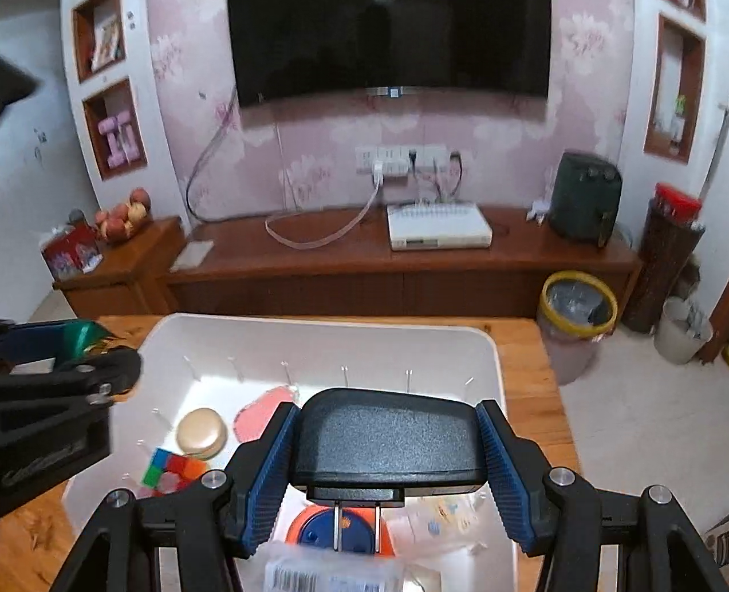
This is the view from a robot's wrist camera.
How much distance lies between the wall TV at (x=383, y=15) and the yellow-rimmed waste bin at (x=575, y=306), point to point?
A) 60.5 cm
B) 110.7 cm
-> B
How long would a straight line from the black plug adapter at (x=386, y=436) to the low wooden TV cabinet at (x=383, y=267) be?
A) 190.1 cm
B) 96.1 cm
-> B
What distance is there between the tan round case at (x=202, y=430) and the point at (x=627, y=490)?
A) 59.5 cm
B) 109.4 cm
-> B
Let me know whether the yellow-rimmed waste bin at (x=575, y=306) is farther from the camera than 77 cm.
A) No
B) Yes
-> B
Any idea how far the white box at (x=437, y=227) is from the point at (x=156, y=494)?
A) 104.2 cm
B) 185.1 cm
-> A
Please determine whether the wall TV at (x=383, y=15) is closer to the camera than the tan round case at (x=202, y=430).
A) Yes
B) No
-> B
